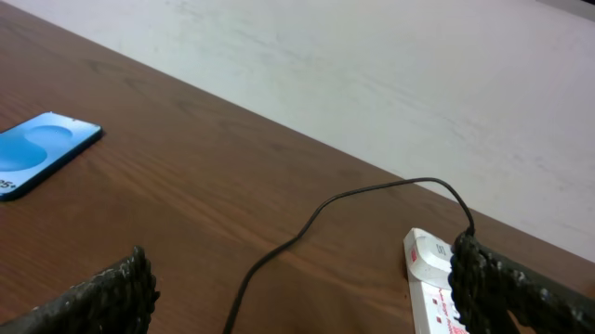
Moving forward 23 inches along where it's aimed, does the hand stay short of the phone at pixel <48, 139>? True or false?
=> false
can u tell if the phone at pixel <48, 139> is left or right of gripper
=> left
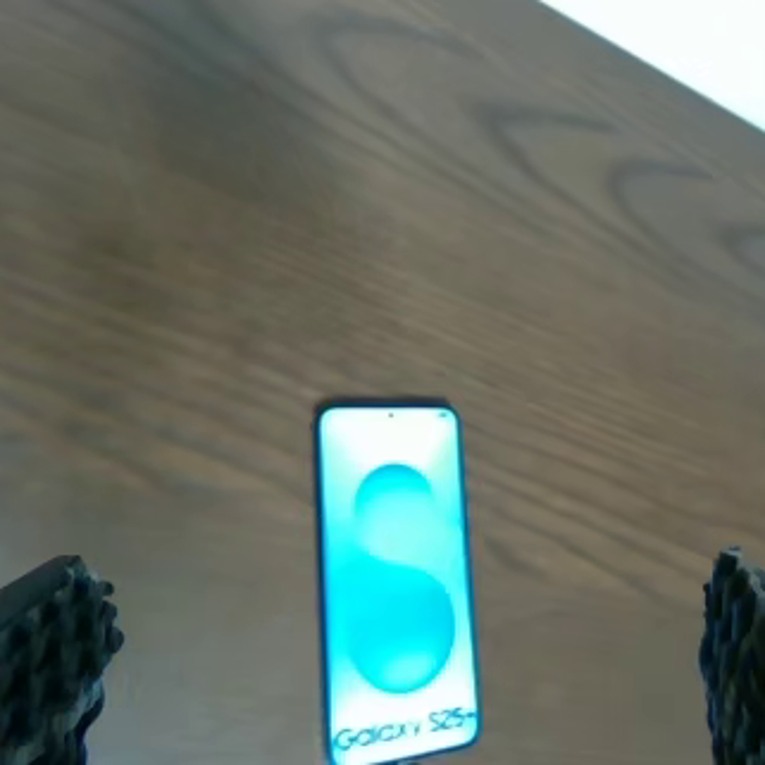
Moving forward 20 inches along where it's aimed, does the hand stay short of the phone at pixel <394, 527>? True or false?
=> false
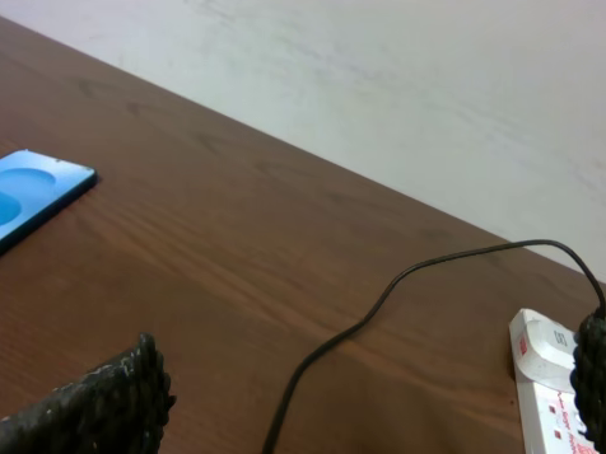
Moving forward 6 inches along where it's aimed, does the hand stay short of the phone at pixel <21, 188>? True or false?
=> true
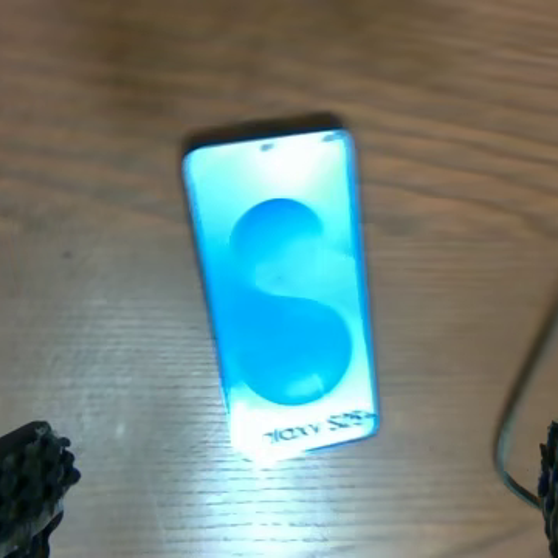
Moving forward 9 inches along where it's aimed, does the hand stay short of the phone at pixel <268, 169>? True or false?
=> false
